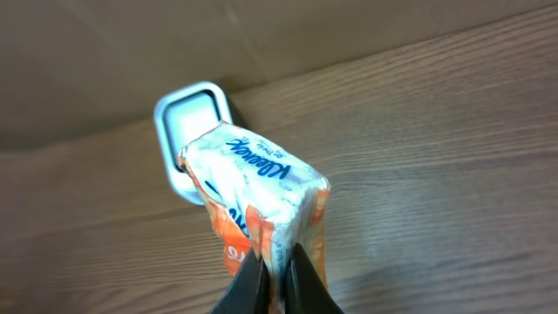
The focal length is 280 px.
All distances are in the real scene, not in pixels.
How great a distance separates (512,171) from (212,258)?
0.332 m

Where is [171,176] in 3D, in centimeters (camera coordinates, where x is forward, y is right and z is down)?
(32.2, -12.0, 2.4)

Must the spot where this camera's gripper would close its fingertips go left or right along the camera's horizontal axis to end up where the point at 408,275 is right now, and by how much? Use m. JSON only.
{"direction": "right", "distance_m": 0.127}

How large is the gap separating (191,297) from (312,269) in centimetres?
31.2

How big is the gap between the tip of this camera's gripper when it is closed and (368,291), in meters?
0.224

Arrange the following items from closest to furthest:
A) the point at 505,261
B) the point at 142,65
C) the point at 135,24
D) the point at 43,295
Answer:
the point at 505,261
the point at 135,24
the point at 142,65
the point at 43,295

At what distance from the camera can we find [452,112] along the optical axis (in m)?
0.310

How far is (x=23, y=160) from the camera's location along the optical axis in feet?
1.757

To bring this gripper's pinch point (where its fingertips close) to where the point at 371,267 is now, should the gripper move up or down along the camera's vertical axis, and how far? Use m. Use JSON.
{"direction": "down", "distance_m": 0.077}

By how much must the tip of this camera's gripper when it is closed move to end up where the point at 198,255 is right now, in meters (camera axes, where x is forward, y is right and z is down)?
(0.253, -0.096, 0.087)

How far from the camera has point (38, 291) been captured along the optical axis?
1.340ft

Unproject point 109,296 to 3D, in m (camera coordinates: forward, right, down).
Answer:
(0.367, -0.219, 0.184)

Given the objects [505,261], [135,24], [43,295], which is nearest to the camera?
[505,261]

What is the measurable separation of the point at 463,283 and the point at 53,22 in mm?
480

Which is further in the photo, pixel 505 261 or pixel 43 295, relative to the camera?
pixel 43 295

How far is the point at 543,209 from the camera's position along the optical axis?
25.3 cm

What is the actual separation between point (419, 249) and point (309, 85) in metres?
0.237

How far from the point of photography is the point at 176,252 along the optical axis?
0.359 metres

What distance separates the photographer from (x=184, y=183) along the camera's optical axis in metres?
0.318

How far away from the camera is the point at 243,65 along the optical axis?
1.232 ft

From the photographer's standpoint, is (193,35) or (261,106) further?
(261,106)

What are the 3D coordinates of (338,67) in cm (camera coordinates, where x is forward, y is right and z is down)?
(37.8, 8.3, -11.8)

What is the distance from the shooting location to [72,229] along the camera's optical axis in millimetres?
431

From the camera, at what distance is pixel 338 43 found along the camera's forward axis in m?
0.349

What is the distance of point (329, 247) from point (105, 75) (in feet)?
1.171

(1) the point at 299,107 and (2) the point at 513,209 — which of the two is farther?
(1) the point at 299,107

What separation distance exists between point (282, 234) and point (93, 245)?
0.437 m
